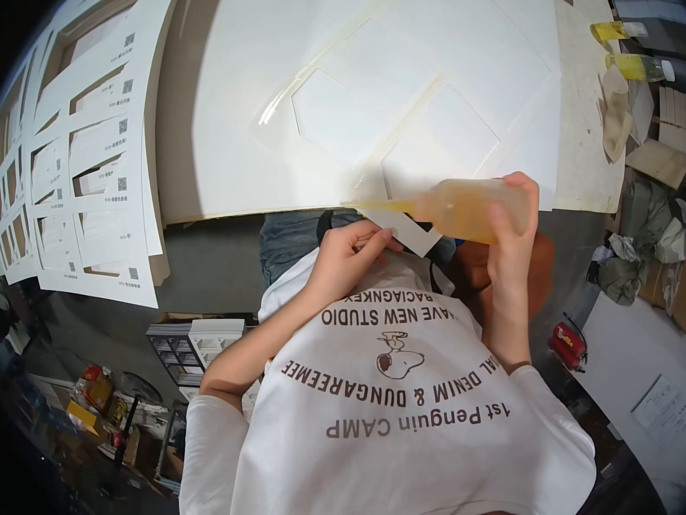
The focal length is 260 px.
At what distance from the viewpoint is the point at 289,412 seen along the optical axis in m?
0.181

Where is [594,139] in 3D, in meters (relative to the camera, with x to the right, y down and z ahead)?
(0.433, -0.212, 0.262)

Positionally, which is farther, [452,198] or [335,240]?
[335,240]

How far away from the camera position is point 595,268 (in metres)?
1.412

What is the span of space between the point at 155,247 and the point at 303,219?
0.720 ft

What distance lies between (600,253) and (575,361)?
3.169 feet

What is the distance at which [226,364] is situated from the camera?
0.305 m

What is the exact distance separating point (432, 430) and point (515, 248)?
18.5 cm

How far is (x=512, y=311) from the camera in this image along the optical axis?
265 millimetres

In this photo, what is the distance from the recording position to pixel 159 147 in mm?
234

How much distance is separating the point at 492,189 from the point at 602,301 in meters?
2.237

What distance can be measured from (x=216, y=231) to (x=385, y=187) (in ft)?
3.089

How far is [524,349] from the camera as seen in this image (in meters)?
0.289

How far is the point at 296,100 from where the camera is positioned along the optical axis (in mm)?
234

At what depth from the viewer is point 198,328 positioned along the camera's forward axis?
1.033 metres

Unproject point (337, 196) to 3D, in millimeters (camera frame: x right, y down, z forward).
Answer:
(-6, -65, 279)

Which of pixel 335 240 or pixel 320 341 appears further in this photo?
pixel 335 240

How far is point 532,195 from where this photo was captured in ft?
0.686

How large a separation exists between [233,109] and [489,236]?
0.304 m

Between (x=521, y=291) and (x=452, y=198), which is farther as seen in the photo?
(x=521, y=291)

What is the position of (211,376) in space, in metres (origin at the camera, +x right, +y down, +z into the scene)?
(-0.185, 0.160, 0.302)
